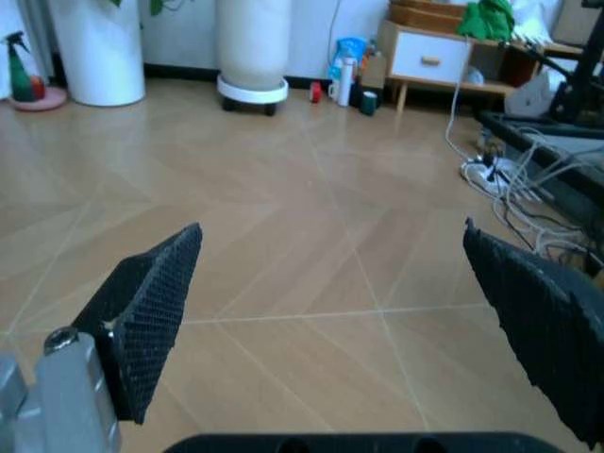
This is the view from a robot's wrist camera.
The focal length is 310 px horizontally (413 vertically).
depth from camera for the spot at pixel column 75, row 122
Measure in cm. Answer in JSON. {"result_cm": 129.0}
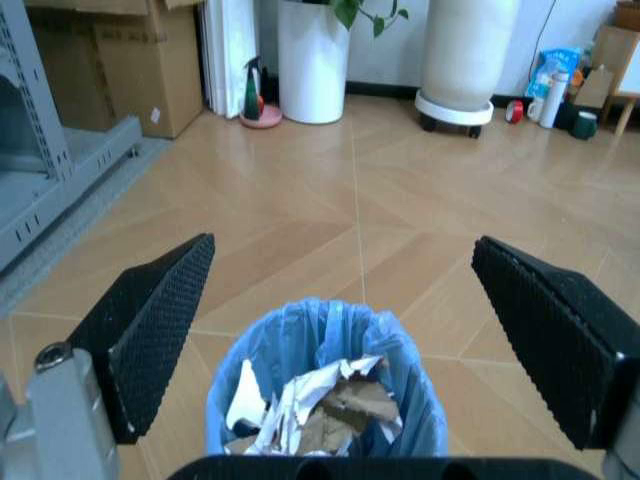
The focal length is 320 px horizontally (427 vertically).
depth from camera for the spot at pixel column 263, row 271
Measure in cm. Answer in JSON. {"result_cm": 83.0}
